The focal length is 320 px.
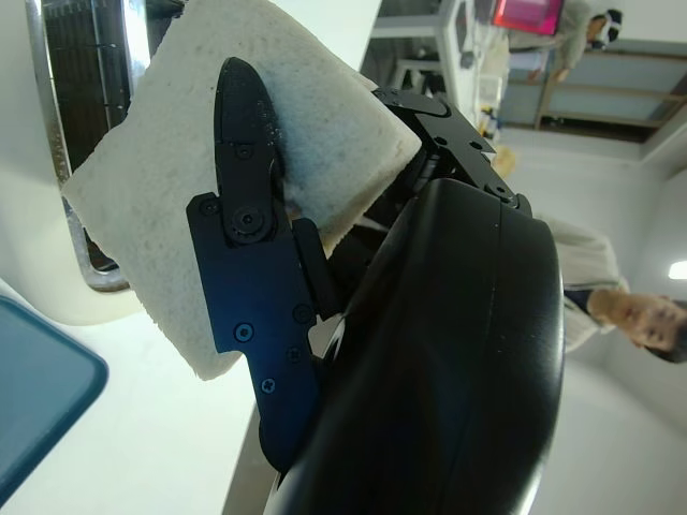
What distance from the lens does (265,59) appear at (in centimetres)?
9.9

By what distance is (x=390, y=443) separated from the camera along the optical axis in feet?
0.18

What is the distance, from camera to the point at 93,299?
0.541 feet

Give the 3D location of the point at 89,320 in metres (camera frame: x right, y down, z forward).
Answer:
(-0.128, 0.035, 0.167)

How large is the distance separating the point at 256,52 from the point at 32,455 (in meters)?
0.43

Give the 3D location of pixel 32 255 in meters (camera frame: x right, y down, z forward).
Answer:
(-0.133, 0.001, 0.141)

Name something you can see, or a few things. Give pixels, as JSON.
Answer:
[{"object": "slice", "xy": [161, 204]}]

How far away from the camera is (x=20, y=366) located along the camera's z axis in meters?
0.28

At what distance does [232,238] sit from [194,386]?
1.680 feet

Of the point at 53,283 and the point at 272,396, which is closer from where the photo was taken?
the point at 272,396

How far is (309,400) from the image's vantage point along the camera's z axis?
70 mm

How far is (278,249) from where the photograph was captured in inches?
2.97

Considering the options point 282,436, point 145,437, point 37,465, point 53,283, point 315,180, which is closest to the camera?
point 282,436

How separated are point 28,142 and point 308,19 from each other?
49.8 centimetres

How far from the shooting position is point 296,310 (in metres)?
0.07

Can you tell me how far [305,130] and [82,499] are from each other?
51.4 cm

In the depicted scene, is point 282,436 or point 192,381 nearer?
point 282,436

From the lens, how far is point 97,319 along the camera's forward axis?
17.0 cm
